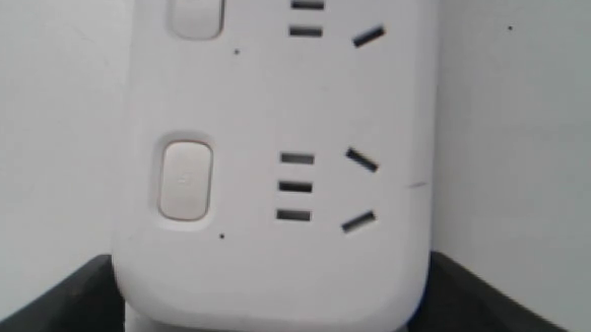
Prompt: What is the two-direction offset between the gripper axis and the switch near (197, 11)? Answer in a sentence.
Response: The sideways and vertical offset from the gripper's axis to the switch near (197, 11) is 1.7 cm to the left and 6.7 cm up.

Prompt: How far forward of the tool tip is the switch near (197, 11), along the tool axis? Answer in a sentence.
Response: The forward offset of the switch near (197, 11) from the gripper's fingertips along the approach axis is 2.3 cm.

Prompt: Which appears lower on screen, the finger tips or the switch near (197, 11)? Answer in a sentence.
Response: The finger tips are lower in the 2D image.

